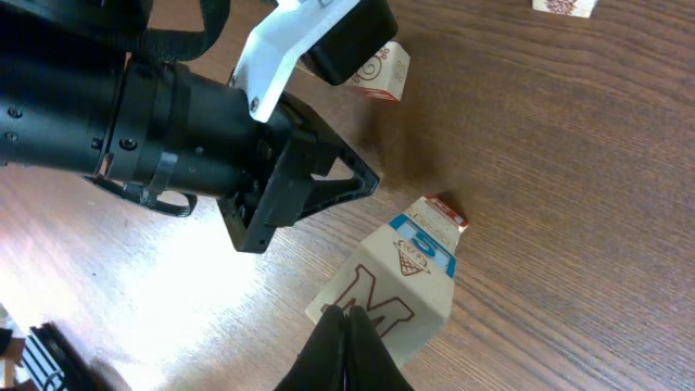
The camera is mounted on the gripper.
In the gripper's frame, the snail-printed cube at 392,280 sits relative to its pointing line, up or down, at 7mm up.
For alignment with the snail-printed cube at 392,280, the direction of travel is right.
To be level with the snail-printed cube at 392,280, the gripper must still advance 9mm.
